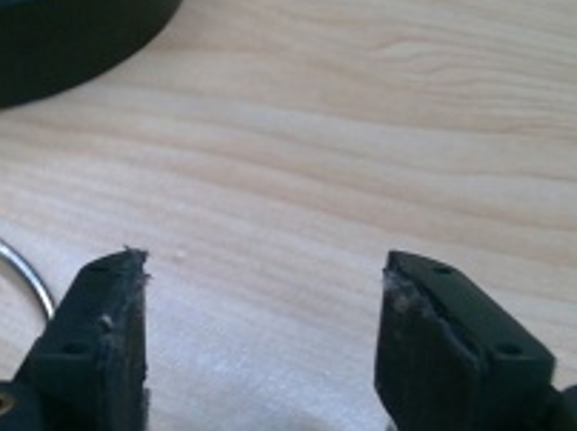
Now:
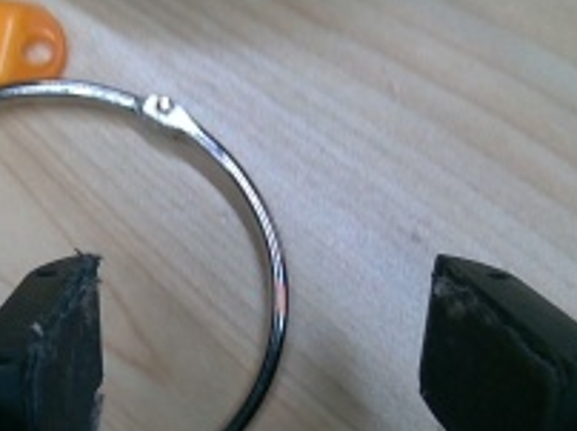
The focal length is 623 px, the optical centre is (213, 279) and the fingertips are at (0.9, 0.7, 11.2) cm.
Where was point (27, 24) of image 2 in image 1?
out of view
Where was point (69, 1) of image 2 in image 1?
out of view
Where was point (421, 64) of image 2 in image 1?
[150, 135]
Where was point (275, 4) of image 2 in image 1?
[19, 123]
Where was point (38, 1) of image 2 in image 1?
out of view
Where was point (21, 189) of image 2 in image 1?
out of view
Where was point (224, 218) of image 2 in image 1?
out of view
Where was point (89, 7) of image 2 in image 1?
out of view
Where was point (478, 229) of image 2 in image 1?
[230, 240]
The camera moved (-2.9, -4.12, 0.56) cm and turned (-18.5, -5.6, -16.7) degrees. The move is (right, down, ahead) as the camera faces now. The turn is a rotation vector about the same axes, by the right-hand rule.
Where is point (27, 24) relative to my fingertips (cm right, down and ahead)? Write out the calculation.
Match in image 1: out of view, so can't triangulate
Estimated depth ≈ 13.4 cm
Right of the camera = (x − centre x) × depth ÷ focal length = (27 − 213) × 13.4 ÷ 623 = -4.0 cm
Down from the camera = (y − centre y) × depth ÷ focal length = (24 − 279) × 13.4 ÷ 623 = -5.5 cm
From the fingertips = (right, down, depth) − fingertips = (-4.0, -5.5, 13.4) − (0.9, 0.7, 11.2) = (-4.9, -6.2, 2.2) cm
Would the fingertips close on that exact spot? no
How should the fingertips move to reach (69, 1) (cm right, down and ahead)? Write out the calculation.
Match in image 1: out of view, so can't triangulate
Estimated depth ≈ 14.0 cm
Right of the camera = (x − centre x) × depth ÷ focal length = (69 − 213) × 14.0 ÷ 623 = -3.2 cm
Down from the camera = (y − centre y) × depth ÷ focal length = (1 − 279) × 14.0 ÷ 623 = -6.2 cm
From the fingertips = (right, down, depth) − fingertips = (-3.2, -6.2, 14.0) − (0.9, 0.7, 11.2) = (-4.1, -6.9, 2.8) cm
Would the fingertips close on that exact spot? no
